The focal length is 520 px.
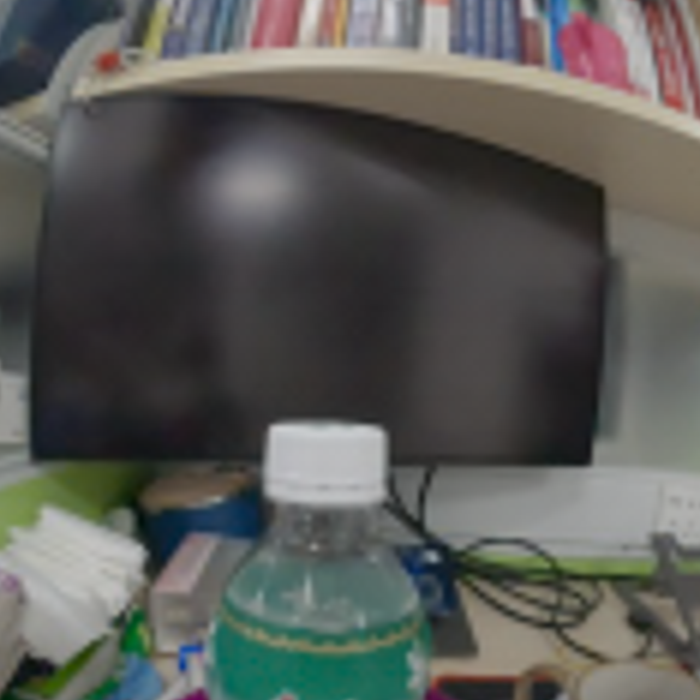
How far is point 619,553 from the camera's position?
1.854 feet

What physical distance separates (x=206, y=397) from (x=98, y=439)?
3.80 inches

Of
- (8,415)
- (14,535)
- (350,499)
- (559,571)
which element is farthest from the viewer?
(559,571)

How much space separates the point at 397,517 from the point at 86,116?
1.657 feet

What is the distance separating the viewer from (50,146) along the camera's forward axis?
14.91 inches

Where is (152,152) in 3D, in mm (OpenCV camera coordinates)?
(-158, -176, 400)

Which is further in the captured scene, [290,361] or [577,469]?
[577,469]

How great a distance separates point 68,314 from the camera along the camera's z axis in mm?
379

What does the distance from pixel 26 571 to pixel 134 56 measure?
1.667 ft

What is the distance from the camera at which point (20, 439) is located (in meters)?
0.367

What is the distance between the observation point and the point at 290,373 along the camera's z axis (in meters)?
0.437

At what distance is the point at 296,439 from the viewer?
10.2 cm

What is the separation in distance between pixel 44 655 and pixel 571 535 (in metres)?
0.570

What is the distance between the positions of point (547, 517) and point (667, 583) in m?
0.172

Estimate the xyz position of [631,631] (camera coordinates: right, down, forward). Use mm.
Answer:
(302, 267, 427)

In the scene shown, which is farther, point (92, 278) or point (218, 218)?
point (218, 218)

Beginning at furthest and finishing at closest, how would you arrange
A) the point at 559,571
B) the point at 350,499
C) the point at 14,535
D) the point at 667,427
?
the point at 667,427, the point at 559,571, the point at 14,535, the point at 350,499

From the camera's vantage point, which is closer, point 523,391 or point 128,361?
point 128,361

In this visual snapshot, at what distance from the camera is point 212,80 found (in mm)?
395

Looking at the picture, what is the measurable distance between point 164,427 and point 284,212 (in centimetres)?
20.5

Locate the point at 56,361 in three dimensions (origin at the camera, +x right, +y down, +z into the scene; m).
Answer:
(-0.233, -0.001, 0.377)

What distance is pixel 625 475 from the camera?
1.862ft

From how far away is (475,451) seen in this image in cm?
48.8
